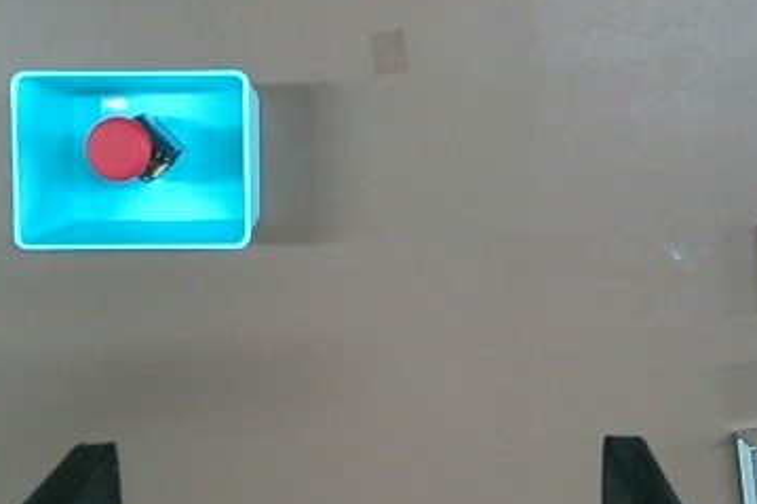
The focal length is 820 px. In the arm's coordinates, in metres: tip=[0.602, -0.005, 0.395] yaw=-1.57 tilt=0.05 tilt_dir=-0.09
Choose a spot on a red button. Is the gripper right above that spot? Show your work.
Red button: pixel (121, 148)
Where the gripper would land: (401, 218)
Offset right in the image ~ -0.162 m
Offset up in the image ~ 0.054 m
Image right, in the arm's axes = (cos(yaw), sin(yaw)) = (cos(-1.57), sin(-1.57)) = (0.001, -1.000)
Image up, in the arm's axes = (-sin(yaw), cos(yaw)) = (1.000, 0.001)
Move = offset right * image right + offset up * image up = -0.162 * (0.001, -1.000) + 0.054 * (1.000, 0.001) = (0.054, 0.162) m
New position = tip + move = (0.602, -0.005) + (0.054, 0.162) = (0.656, 0.157) m
Distance to move = sqrt(0.054**2 + 0.162**2) = 0.171 m
Lined up (within 0.02 m)? 0.171 >= 0.02, so no
